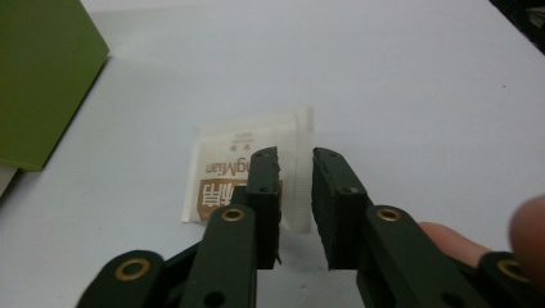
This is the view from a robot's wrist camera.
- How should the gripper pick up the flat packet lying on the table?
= Pinch it gently by an edge so that it doesn't tear.
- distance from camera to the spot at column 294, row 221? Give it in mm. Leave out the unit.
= 97
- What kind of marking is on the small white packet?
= Brown printed lettering
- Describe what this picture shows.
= A black two-jaw gripper is held over a small white packet with brown printing on a white surface, with a green object at the left and fingertips at the right.
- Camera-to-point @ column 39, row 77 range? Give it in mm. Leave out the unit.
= 163
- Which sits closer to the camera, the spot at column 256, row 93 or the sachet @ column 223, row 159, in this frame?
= sachet @ column 223, row 159
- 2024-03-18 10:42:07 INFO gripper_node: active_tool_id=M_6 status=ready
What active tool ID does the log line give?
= M_6
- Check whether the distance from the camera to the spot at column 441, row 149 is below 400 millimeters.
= Yes.
